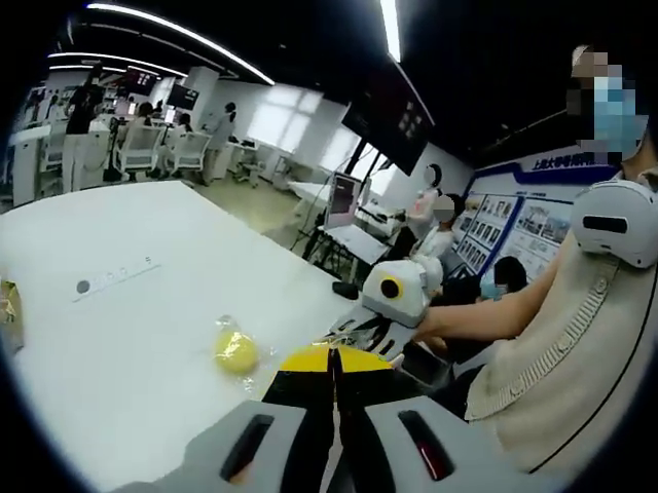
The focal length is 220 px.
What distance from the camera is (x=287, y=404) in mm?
57

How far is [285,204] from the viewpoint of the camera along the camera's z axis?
4.17 metres

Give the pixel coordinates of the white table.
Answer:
(113, 339)

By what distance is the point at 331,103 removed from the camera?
431.8 cm

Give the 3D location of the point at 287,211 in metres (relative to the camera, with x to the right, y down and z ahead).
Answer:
(-0.843, -0.660, 3.872)

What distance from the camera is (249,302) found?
0.50m

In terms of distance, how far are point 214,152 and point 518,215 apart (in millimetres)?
4333

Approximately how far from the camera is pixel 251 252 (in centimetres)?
71.1

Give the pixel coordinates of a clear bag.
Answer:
[236,352]

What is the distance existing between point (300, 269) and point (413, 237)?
1.85m

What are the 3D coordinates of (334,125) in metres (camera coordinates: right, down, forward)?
(0.023, -2.788, 4.448)

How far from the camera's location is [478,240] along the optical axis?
2479mm

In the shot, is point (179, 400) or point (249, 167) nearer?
point (179, 400)

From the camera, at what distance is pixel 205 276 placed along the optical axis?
0.50m

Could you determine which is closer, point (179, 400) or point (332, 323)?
point (179, 400)

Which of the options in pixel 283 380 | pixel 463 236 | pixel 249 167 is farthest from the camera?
pixel 249 167

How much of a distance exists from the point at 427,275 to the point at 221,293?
465mm

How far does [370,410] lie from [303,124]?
539.6 centimetres

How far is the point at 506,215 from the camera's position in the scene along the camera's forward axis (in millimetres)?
1965
